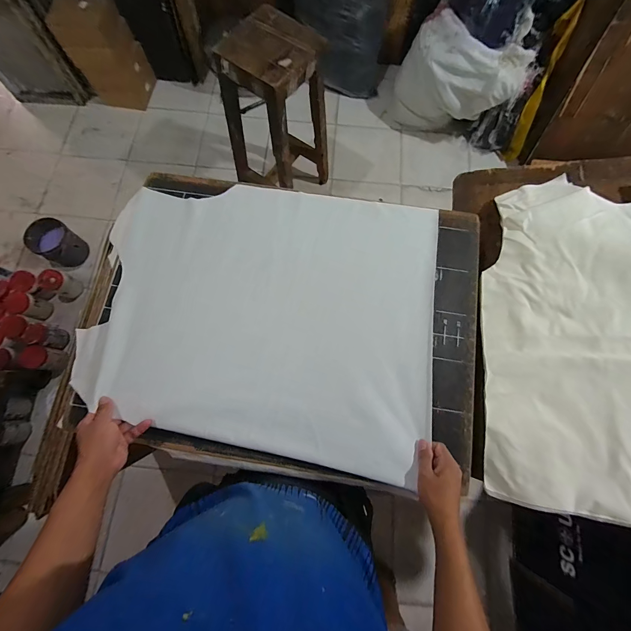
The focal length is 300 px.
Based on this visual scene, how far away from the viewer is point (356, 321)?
63.4 centimetres

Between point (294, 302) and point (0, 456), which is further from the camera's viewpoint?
point (0, 456)

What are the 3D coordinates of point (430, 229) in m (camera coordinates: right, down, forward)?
(0.257, -0.192, 0.672)

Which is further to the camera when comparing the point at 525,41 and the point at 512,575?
the point at 525,41

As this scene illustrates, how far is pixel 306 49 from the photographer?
1.05 m

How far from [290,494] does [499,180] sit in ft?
2.97

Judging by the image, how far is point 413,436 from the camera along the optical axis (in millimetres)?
550

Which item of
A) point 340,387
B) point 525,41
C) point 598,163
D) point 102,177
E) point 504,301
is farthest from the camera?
point 102,177

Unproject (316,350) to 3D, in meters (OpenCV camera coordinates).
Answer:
(0.001, 0.073, 0.624)

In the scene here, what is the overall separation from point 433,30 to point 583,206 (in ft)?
4.67

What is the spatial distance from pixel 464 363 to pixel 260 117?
2.02 metres

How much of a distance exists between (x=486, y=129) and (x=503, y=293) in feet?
5.15

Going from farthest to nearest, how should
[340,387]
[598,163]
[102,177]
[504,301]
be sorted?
[102,177], [598,163], [504,301], [340,387]

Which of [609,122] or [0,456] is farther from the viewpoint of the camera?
[609,122]

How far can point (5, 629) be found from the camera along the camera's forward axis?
0.32 metres

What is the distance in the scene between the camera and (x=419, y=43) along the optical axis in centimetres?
157.3

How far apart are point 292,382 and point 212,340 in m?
0.19

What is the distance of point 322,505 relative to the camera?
45.2 cm

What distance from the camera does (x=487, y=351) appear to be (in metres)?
0.67

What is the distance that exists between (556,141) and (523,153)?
149mm

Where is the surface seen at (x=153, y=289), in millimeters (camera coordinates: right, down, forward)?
(-339, -55, 631)

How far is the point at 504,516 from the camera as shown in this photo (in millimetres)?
1337

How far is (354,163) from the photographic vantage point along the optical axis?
6.002 feet
